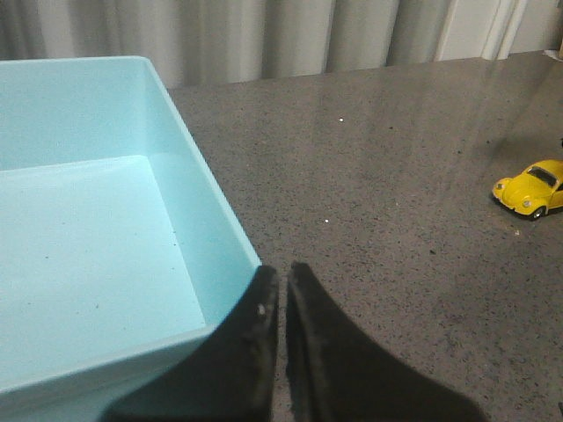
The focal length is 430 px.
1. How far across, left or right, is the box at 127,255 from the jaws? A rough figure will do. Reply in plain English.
To line the gripper up with the box at 127,255, it needs to move 111 mm to the left.
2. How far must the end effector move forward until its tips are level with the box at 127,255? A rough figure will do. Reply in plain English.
The axial distance from the jaws to the box at 127,255 is 190 mm.
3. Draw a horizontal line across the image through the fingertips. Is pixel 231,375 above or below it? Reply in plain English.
Pixel 231,375 appears below the fingertips in the image.
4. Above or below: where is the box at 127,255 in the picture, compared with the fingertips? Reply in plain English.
In the picture, the box at 127,255 is above the fingertips.
